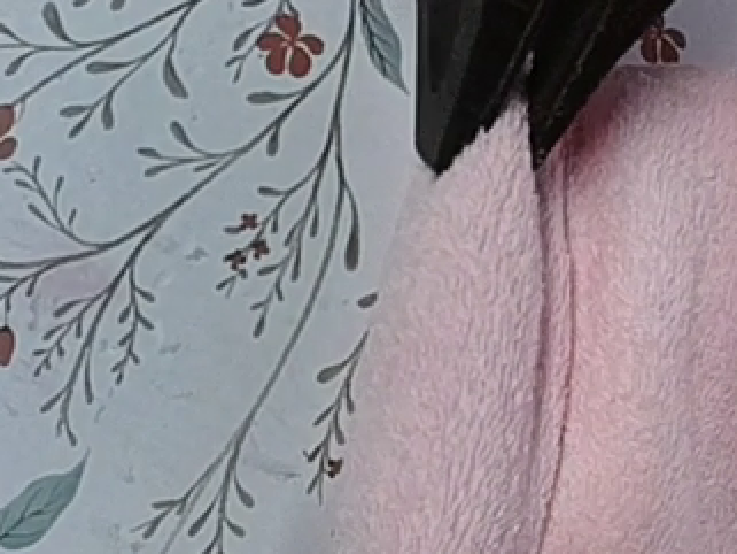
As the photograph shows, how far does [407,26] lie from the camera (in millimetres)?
179

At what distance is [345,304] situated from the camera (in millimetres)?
165

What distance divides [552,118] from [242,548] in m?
0.103

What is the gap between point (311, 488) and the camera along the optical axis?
157 millimetres

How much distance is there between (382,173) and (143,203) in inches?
2.06

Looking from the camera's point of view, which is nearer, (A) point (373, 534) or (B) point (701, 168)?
(A) point (373, 534)

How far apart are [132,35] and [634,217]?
0.387 feet

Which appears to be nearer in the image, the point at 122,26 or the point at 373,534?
the point at 373,534

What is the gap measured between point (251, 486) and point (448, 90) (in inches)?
3.41

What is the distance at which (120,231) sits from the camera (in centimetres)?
16.0

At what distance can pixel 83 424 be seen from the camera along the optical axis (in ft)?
0.499

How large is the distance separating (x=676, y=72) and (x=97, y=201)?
0.132 meters

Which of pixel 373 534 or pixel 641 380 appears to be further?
pixel 641 380

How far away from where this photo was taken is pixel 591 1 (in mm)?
123

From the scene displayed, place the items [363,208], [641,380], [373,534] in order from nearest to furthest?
[373,534]
[641,380]
[363,208]

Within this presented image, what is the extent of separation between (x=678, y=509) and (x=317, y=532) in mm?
74

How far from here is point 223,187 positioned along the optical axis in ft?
0.542

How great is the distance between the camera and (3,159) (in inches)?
6.26

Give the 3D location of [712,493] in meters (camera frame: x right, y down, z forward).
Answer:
(0.073, 0.045, 0.151)

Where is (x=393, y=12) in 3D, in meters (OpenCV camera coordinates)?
(0.007, -0.062, 0.179)

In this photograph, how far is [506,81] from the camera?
0.431 feet

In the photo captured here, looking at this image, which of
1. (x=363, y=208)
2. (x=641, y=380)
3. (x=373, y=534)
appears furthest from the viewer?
(x=363, y=208)

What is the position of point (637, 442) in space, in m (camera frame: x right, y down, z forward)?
(0.053, 0.033, 0.147)
